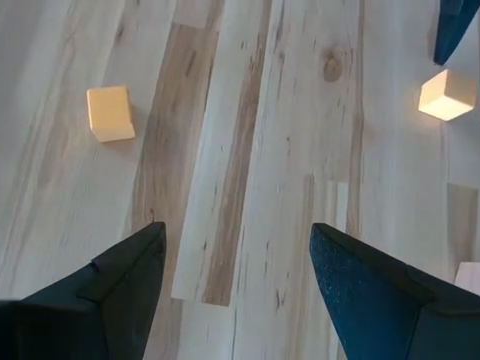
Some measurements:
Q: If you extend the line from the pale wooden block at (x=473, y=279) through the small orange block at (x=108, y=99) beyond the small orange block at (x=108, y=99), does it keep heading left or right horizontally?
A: Left.
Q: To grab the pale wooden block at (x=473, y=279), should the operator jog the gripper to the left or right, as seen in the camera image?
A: Right.
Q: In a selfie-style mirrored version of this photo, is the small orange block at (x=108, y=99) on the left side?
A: No.
